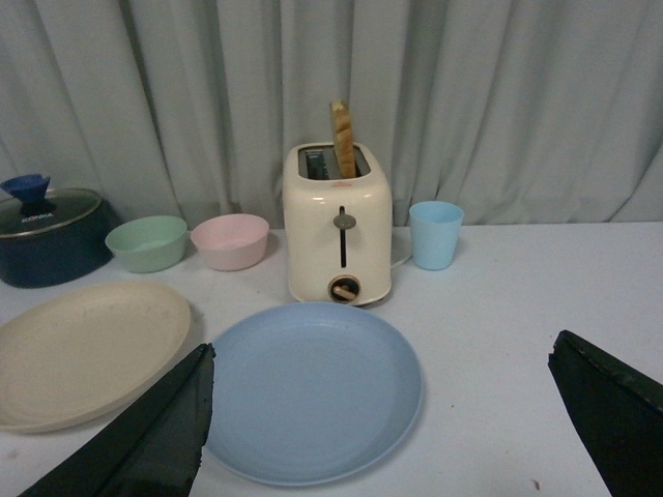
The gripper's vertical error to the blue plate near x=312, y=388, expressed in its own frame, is 26 centimeters down.
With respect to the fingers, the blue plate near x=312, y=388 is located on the left.
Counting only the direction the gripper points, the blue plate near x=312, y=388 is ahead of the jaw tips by 22 centimeters.
